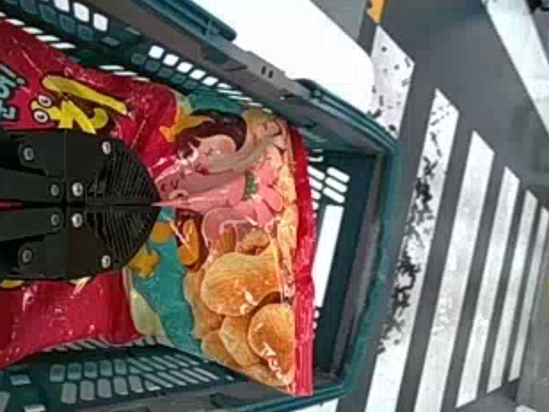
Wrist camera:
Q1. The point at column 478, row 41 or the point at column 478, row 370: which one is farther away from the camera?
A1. the point at column 478, row 370

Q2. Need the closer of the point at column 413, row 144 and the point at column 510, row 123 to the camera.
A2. the point at column 413, row 144

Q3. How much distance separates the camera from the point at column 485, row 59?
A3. 2.87 m

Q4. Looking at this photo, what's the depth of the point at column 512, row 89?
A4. 3.38 m

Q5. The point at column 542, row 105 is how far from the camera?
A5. 4.19 m

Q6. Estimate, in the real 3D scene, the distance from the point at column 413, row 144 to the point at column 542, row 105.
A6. 3.00 m

